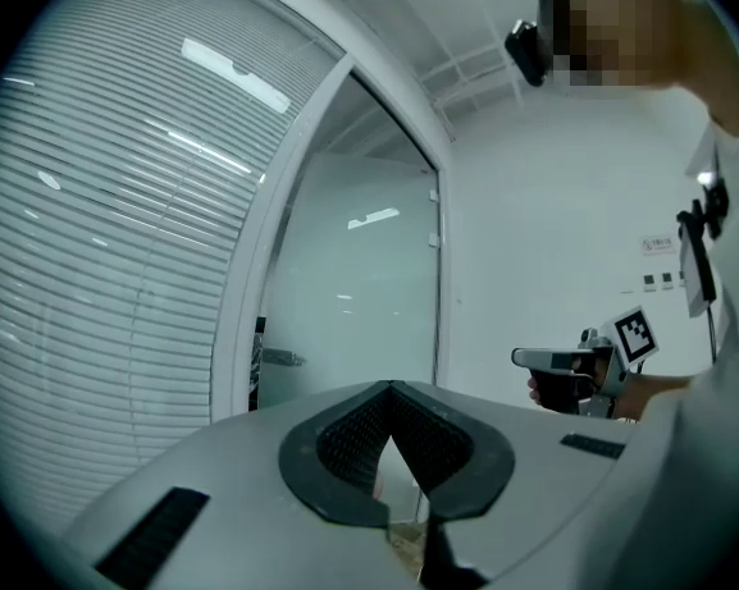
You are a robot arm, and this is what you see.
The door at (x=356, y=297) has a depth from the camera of 58.3 centimetres.
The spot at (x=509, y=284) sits 94.7 centimetres from the camera.
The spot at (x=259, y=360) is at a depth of 36.8 centimetres.
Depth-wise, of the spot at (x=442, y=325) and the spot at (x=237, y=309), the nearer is the spot at (x=237, y=309).
